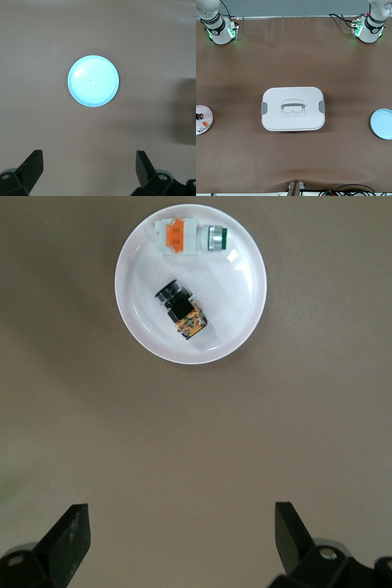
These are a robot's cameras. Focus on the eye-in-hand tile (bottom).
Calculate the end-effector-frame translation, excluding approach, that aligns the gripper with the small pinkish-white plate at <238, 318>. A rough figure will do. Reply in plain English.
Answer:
Jog 6 cm to the right and 12 cm up.
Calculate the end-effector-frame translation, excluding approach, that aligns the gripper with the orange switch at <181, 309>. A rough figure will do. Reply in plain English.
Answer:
Jog 1 cm to the left and 13 cm up.
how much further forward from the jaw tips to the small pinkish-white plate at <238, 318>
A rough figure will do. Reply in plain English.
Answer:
Approx. 25 cm.
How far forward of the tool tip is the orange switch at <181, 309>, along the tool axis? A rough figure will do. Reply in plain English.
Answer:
That'd be 23 cm.
